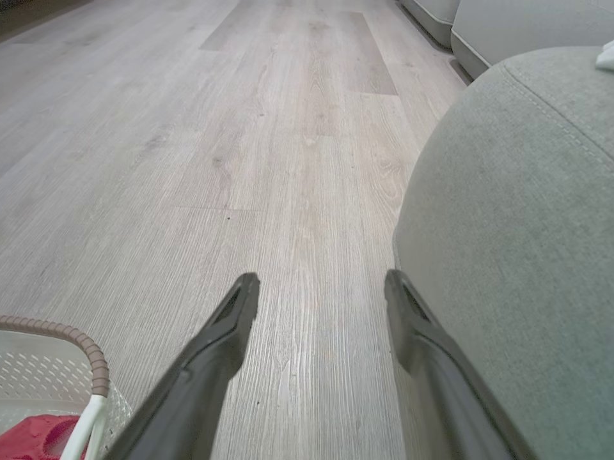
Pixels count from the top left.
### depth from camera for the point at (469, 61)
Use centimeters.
roughly 111.8 cm

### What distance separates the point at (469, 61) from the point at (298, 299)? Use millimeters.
roughly 1130 mm

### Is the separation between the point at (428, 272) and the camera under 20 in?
yep

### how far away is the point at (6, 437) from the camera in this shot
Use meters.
roughly 0.303 m

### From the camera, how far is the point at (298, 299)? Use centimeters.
roughly 48.1 cm

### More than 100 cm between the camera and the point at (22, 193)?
nope

